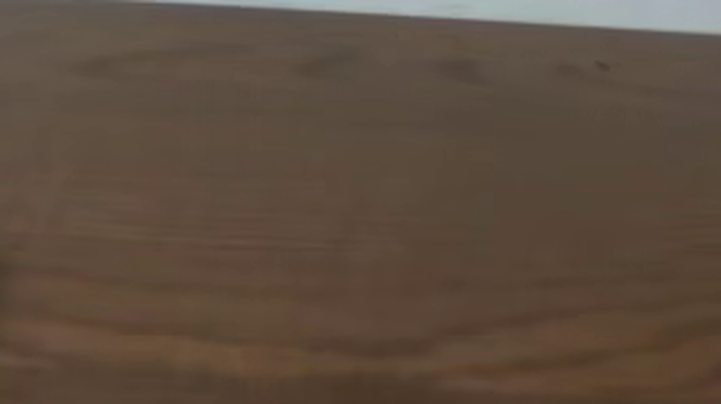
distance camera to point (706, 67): 571 millimeters
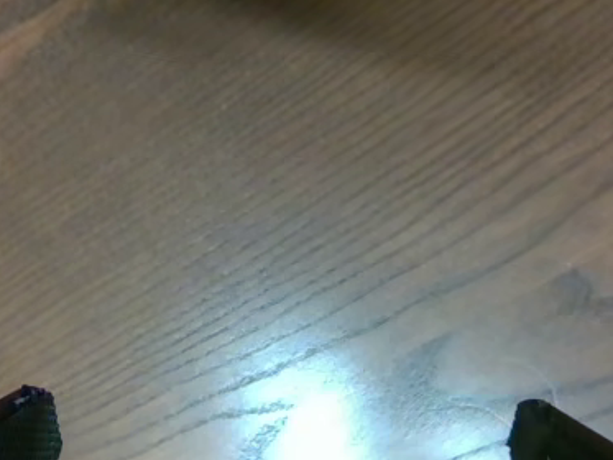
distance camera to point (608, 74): 201 millimeters
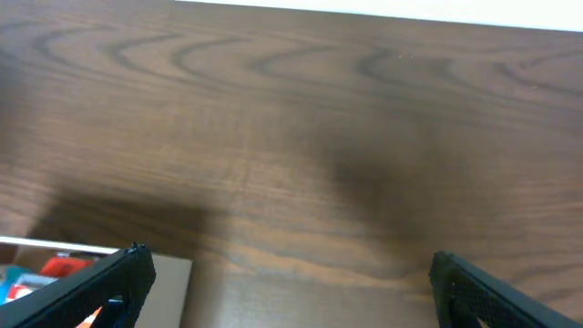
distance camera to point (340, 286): 276 millimeters
